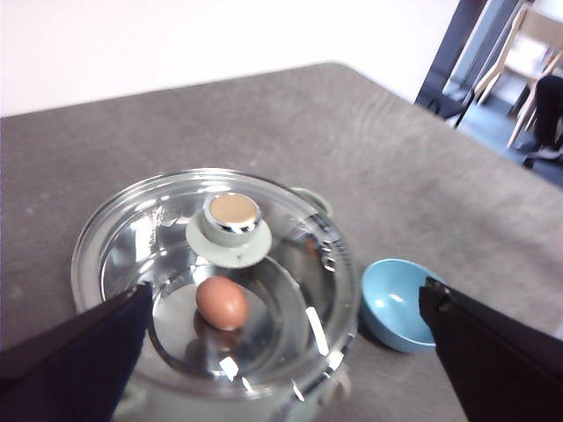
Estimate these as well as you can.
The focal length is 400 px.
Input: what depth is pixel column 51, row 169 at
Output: about 0.590 m
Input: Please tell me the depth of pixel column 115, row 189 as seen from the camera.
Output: about 0.582 m
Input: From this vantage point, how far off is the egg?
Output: about 0.387 m
